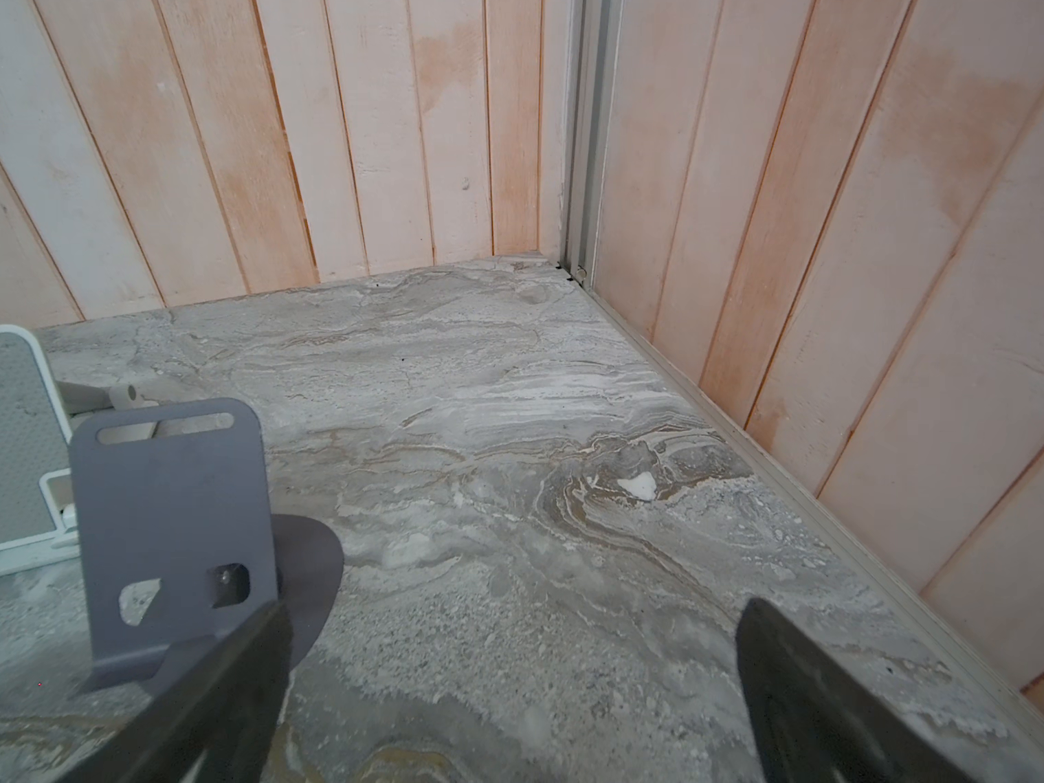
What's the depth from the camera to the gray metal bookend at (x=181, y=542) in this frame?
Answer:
about 16.0 cm
